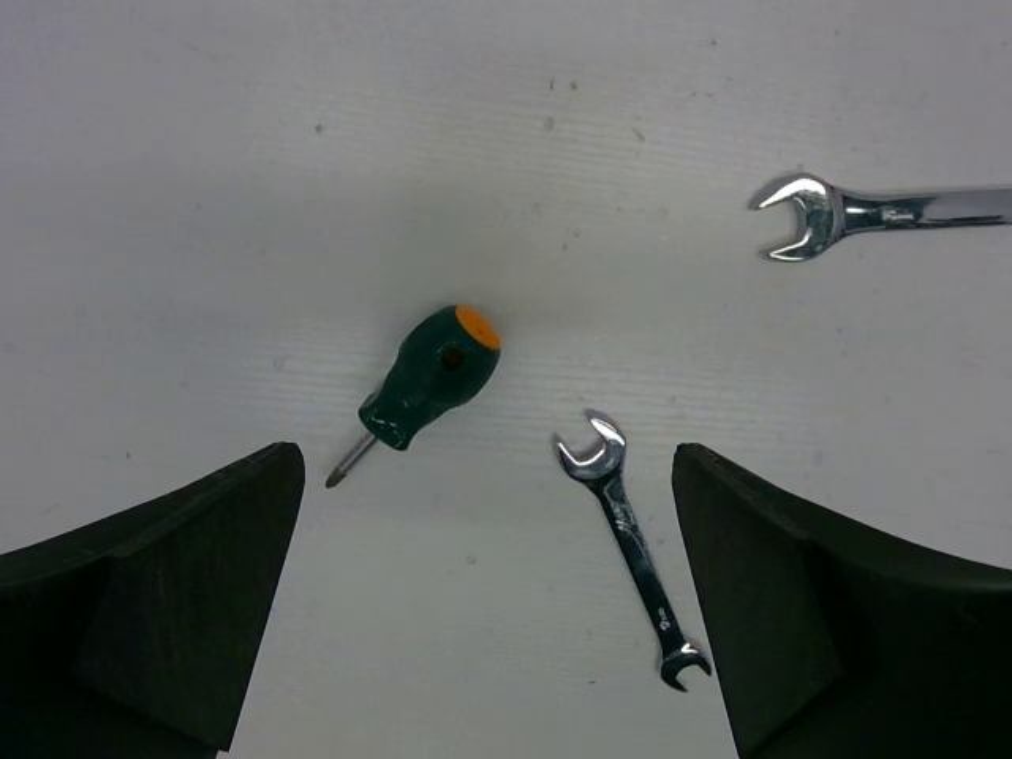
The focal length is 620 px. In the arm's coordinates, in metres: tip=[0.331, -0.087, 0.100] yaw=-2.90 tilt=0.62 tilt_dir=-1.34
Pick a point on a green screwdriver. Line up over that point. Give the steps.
Green screwdriver: pixel (427, 380)
Spot straight below the gripper: (492, 375)
Offset right in the image ≈ -0.023 m
Offset up in the image ≈ 0.000 m
Image right, in the arm's axes = (cos(yaw), sin(yaw)) = (cos(-2.90), sin(-2.90)) = (-0.971, -0.239)
Image up, in the arm's axes = (-sin(yaw), cos(yaw)) = (0.239, -0.971)
Move = offset right × image right + offset up × image up = -0.023 × (-0.971, -0.239) + 0.000 × (0.239, -0.971) = (0.022, 0.005) m
Target = tip + move = (0.331, -0.087) + (0.022, 0.005) = (0.353, -0.082) m
Length of the move = √(0.022² + 0.005²) = 0.023 m
Already lined up (within 0.02 m)? 0.023 ≥ 0.02, so no
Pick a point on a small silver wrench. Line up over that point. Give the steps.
Small silver wrench: pixel (633, 546)
Spot straight below the gripper: (492, 375)
Offset right in the image ≈ 0.060 m
Offset up in the image ≈ -0.084 m
Image right, in the arm's axes = (cos(yaw), sin(yaw)) = (cos(-2.90), sin(-2.90)) = (-0.971, -0.239)
Image up, in the arm's axes = (-sin(yaw), cos(yaw)) = (0.239, -0.971)
Move = offset right × image right + offset up × image up = 0.060 × (-0.971, -0.239) + (-0.084) × (0.239, -0.971) = (-0.078, 0.067) m
Target = tip + move = (0.331, -0.087) + (-0.078, 0.067) = (0.253, -0.020) m
Length of the move = √((-0.078)² + 0.067²) = 0.103 m
Already lined up (within 0.02 m)? 0.103 ≥ 0.02, so no
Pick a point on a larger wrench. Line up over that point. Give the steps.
Larger wrench: pixel (886, 209)
Spot straight below the gripper: (492, 375)
Offset right in the image ≈ 0.150 m
Offset up in the image ≈ 0.058 m
Image right, in the arm's axes = (cos(yaw), sin(yaw)) = (cos(-2.90), sin(-2.90)) = (-0.971, -0.239)
Image up, in the arm's axes = (-sin(yaw), cos(yaw)) = (0.239, -0.971)
Move = offset right × image right + offset up × image up = 0.150 × (-0.971, -0.239) + 0.058 × (0.239, -0.971) = (-0.132, -0.092) m
Target = tip + move = (0.331, -0.087) + (-0.132, -0.092) = (0.199, -0.179) m
Length of the move = √((-0.132)² + (-0.092)²) = 0.161 m
Already lined up (within 0.02 m)? 0.161 ≥ 0.02, so no
